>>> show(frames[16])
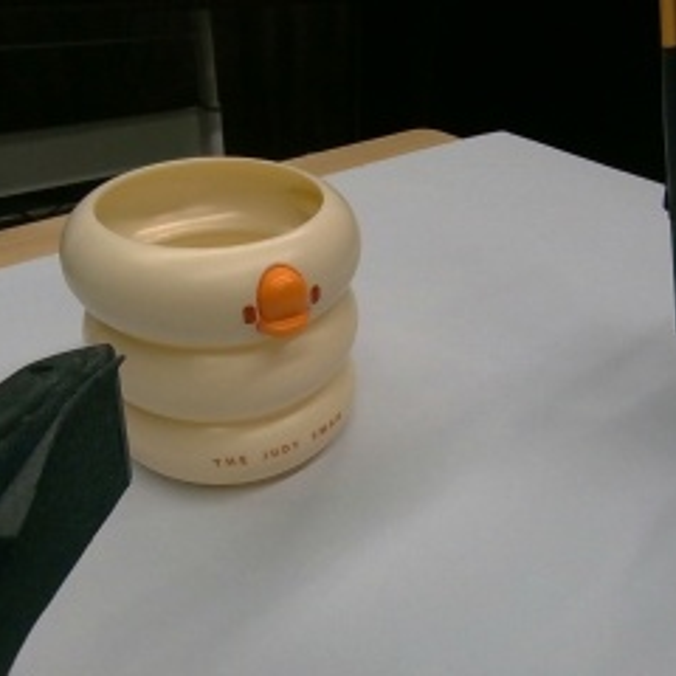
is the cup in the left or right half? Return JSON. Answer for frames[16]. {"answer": "left"}
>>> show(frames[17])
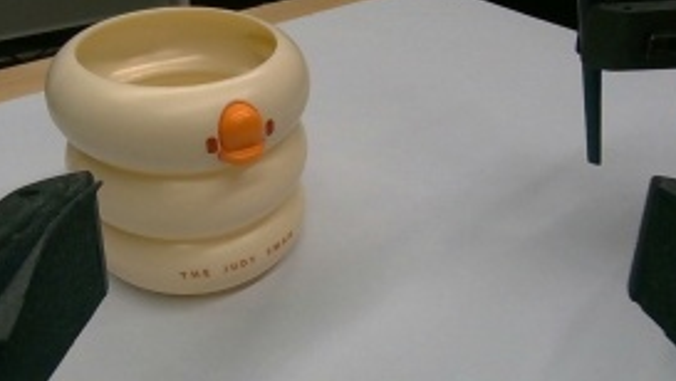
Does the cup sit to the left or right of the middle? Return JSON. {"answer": "left"}
